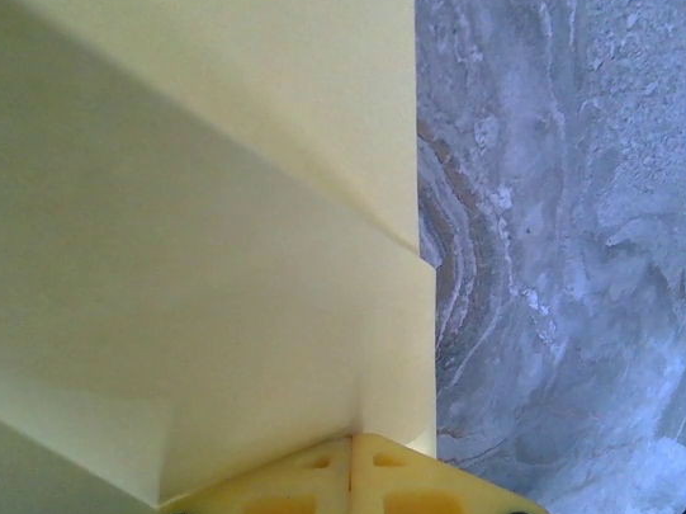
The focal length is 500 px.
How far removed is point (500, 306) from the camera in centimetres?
11.0

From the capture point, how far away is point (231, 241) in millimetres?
61

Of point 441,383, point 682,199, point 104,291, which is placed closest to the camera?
point 104,291

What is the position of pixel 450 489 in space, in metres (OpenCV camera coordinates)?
(0.015, 0.032, 0.068)

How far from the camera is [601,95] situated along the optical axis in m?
0.11

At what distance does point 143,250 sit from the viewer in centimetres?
5.4

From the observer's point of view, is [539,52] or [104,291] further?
[539,52]

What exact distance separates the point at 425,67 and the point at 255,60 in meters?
0.03

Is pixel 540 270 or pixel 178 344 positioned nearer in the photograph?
pixel 178 344

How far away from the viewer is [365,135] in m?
0.07

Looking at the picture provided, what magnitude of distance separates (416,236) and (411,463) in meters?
0.04

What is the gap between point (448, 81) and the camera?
77 millimetres

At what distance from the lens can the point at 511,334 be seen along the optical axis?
0.12 m

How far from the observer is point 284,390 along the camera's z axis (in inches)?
2.91

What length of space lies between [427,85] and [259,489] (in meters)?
0.06

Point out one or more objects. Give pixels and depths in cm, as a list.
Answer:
- layered folds (180, 225): 5.6 cm

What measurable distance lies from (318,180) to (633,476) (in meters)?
0.28

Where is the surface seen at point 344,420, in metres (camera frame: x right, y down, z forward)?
(0.000, 0.028, 0.085)
